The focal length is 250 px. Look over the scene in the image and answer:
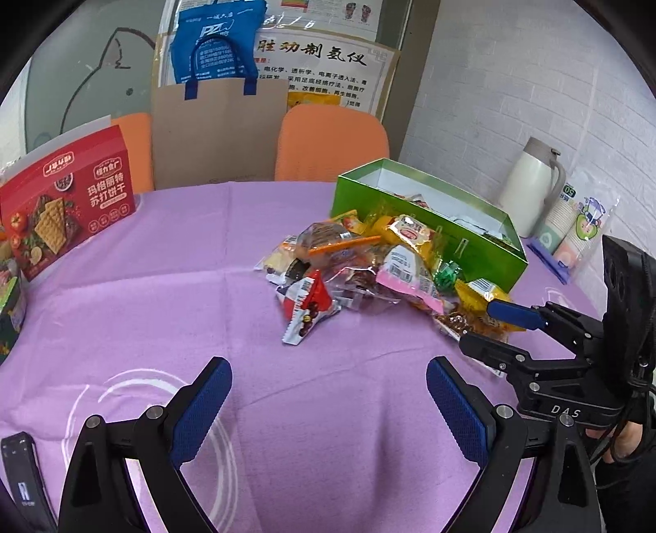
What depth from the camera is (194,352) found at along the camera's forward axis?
0.17 m

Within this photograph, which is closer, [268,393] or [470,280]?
[268,393]

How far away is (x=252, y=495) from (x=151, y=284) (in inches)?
8.36

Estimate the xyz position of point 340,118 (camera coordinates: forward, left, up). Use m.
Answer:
(0.627, -0.034, 0.504)

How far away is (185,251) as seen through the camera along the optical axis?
0.841ft

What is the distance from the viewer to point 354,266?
0.23 metres

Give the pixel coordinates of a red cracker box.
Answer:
(70, 205)

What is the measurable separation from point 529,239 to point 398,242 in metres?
0.49

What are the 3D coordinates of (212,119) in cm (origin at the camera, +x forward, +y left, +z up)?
(55.6, 33.9, 49.0)

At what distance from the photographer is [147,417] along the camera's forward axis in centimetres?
6.0

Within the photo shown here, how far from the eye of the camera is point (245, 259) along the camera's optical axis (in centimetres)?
26.4

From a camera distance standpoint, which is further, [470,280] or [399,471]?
[470,280]

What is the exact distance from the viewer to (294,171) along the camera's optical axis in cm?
64.9

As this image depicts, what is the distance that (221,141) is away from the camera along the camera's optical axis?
61.3 centimetres

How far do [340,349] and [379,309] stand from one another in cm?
5.3

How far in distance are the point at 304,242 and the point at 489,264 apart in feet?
0.76

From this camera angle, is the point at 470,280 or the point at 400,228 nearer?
the point at 400,228

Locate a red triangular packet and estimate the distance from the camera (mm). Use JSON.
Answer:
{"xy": [306, 306], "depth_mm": 184}

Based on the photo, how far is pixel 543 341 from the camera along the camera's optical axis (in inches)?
9.87

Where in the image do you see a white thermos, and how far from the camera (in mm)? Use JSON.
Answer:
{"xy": [533, 185], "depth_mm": 417}

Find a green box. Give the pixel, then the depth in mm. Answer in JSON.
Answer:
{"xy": [484, 259], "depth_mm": 276}
